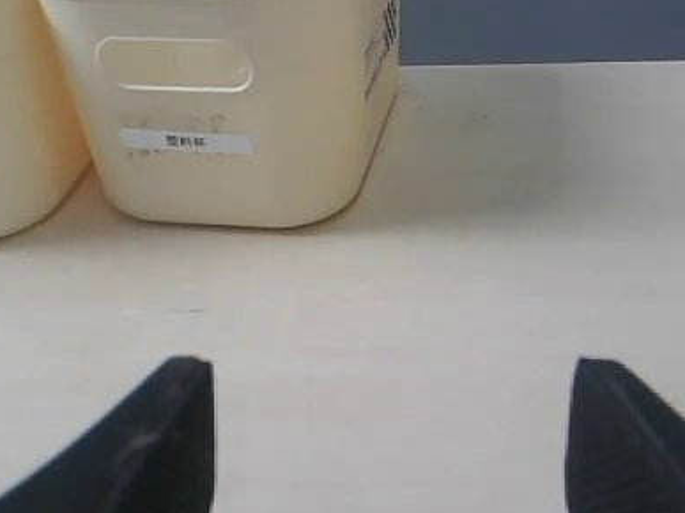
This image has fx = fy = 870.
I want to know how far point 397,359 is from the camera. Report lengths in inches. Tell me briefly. Looking through the camera, point 397,359 is about 15.8 inches away.
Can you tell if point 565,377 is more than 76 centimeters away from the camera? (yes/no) no
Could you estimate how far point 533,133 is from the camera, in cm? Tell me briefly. Point 533,133 sits 56.7 centimeters from the camera.
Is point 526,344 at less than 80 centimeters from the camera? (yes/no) yes
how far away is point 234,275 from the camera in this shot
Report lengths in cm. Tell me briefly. The camera sees point 234,275 at a depth of 46.5 centimeters.
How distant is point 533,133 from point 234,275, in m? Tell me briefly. Measured in 3D, the distance from point 234,275 to point 533,133 is 0.228 meters.
